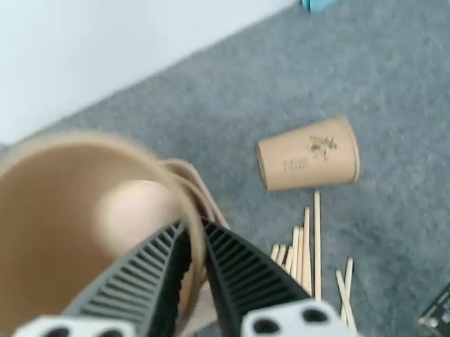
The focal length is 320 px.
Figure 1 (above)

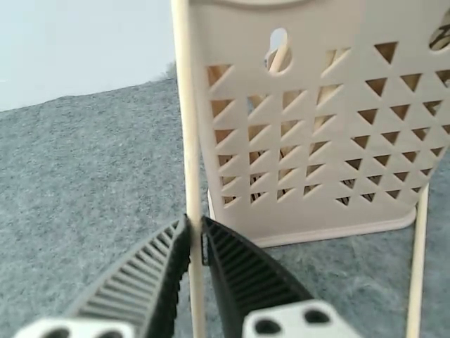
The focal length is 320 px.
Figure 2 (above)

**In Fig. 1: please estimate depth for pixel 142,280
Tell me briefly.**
Pixel 142,280 sits about 0.091 metres away.

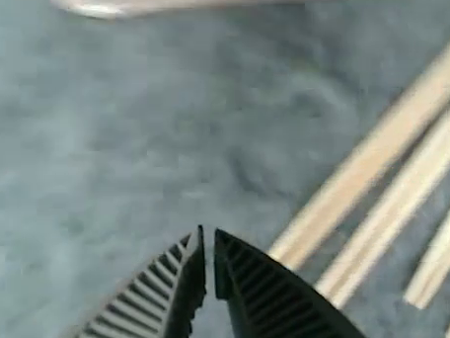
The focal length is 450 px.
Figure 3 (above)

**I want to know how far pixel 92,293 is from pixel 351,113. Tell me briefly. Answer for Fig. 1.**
I get 0.289 metres.

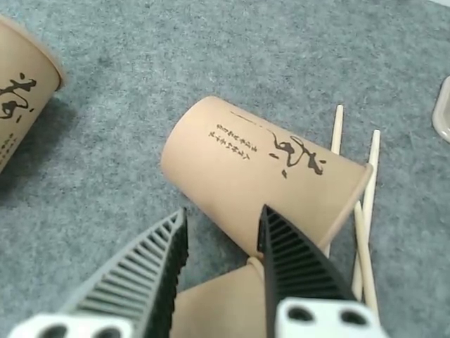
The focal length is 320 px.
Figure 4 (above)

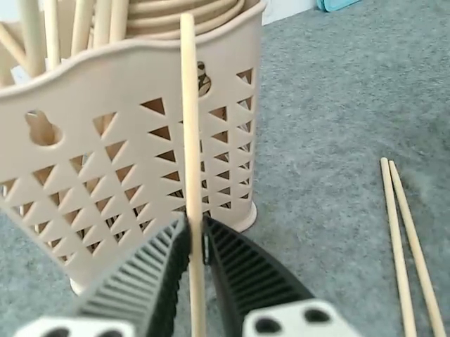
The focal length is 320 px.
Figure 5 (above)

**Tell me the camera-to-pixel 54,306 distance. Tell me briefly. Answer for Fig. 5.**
0.215 metres, roughly.

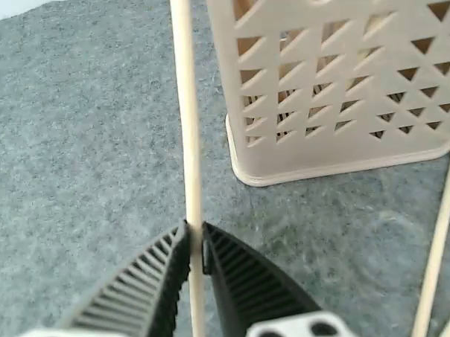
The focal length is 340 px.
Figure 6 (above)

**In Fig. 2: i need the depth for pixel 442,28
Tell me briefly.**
Pixel 442,28 sits about 0.140 metres away.

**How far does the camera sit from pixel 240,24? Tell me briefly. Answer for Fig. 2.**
Approximately 0.129 metres.

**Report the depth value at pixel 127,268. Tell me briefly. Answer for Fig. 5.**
Roughly 0.095 metres from the viewpoint.

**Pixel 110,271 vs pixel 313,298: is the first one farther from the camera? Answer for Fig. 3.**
Yes

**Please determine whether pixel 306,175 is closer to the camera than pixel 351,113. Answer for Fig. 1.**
Yes

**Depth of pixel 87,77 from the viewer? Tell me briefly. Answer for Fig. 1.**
I'd say 0.305 metres.

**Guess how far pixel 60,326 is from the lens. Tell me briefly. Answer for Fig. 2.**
Depth: 0.071 metres.

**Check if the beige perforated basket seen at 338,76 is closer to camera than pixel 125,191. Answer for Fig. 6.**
Yes

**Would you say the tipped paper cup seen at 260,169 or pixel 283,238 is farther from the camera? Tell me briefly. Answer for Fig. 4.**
The tipped paper cup seen at 260,169 is farther.

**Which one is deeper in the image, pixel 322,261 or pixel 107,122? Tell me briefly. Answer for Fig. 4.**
It's pixel 107,122.

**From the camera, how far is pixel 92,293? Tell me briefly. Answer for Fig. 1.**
Estimated at 0.085 metres.

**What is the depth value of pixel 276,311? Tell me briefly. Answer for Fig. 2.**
I'd say 0.076 metres.

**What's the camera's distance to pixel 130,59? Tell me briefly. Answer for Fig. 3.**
About 0.150 metres.

